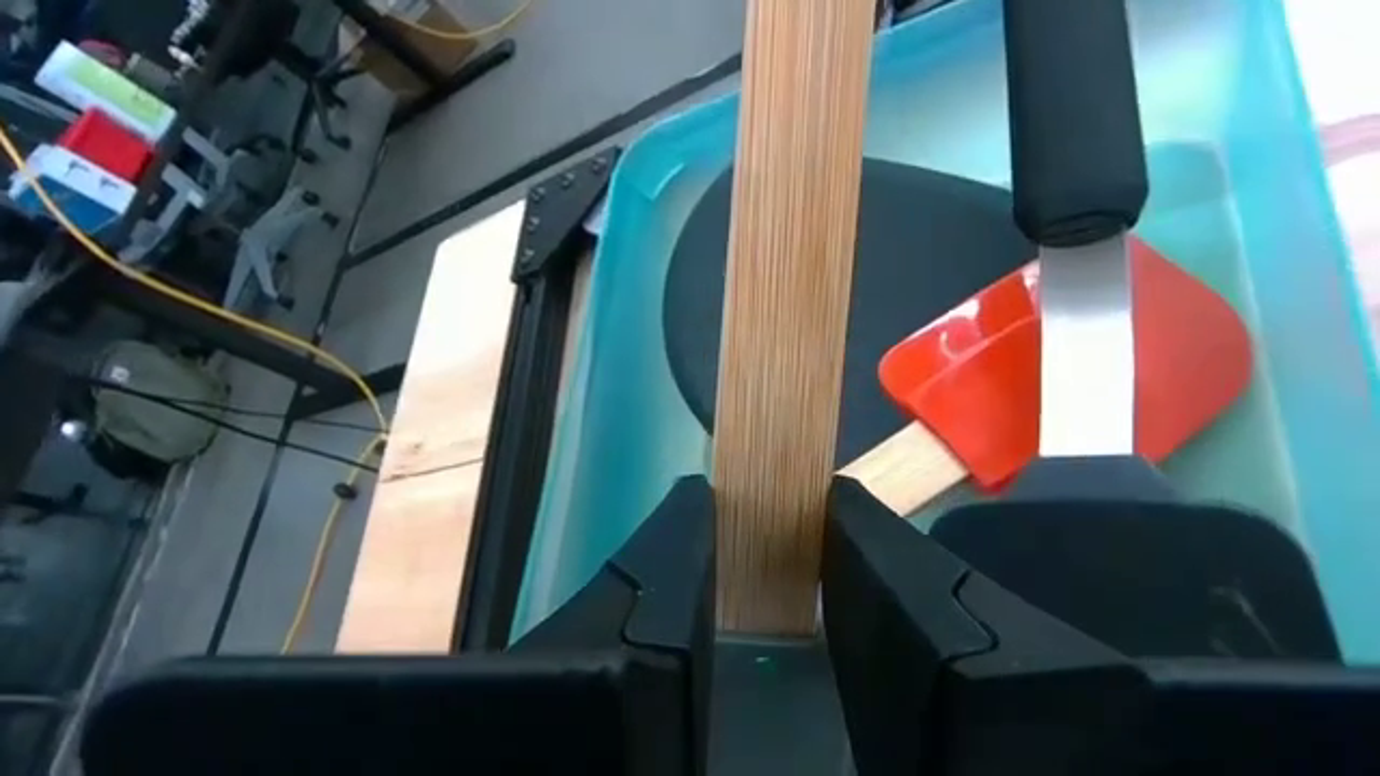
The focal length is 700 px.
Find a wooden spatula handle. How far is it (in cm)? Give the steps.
Position in the image: (807, 46)
Edges: (724, 309), (847, 319)
Span in pixels = √((847 − 724)² + (319 − 309)²) = 123 px
Physical span ≈ 1.6 cm
Depth = focal length × physical span / span in pixels = 700 × 1.6 / 123 = 9.1 cm
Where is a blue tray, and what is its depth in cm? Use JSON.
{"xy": [1238, 218], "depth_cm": 18.9}
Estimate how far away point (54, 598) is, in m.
2.639
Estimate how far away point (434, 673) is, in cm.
3.5
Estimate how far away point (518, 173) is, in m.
2.221
